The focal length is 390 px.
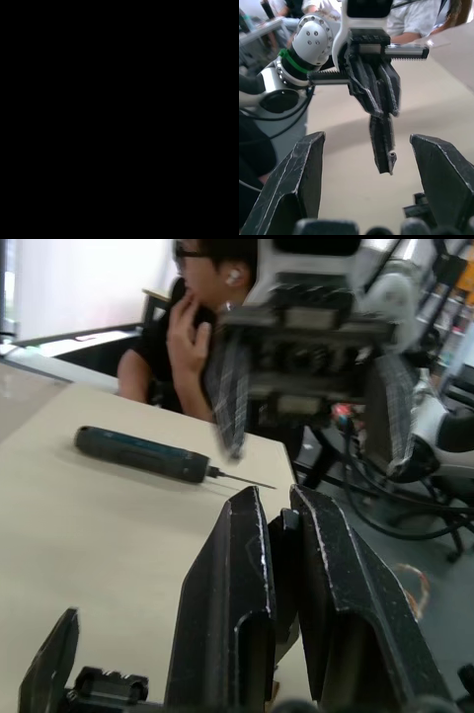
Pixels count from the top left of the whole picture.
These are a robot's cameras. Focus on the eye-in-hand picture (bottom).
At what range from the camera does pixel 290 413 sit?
7.18 inches

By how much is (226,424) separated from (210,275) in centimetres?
77.3

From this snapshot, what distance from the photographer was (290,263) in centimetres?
17.3

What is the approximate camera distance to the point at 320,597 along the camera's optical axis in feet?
0.21

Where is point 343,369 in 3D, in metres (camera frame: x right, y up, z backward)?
(0.045, 0.046, -0.165)

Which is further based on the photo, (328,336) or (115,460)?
(115,460)

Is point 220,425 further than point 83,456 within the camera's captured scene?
No

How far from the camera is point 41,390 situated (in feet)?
2.04

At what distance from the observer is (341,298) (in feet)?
0.49

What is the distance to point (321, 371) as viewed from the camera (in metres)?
0.17

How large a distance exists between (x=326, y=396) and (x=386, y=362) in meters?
0.03

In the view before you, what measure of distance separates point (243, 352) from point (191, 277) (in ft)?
2.47

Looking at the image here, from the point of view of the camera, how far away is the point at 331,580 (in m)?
0.06

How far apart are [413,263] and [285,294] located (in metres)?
0.15

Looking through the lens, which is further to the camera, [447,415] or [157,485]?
[157,485]

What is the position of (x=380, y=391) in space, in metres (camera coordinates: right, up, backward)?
(0.054, 0.032, -0.144)

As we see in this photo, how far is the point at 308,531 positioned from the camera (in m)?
0.07
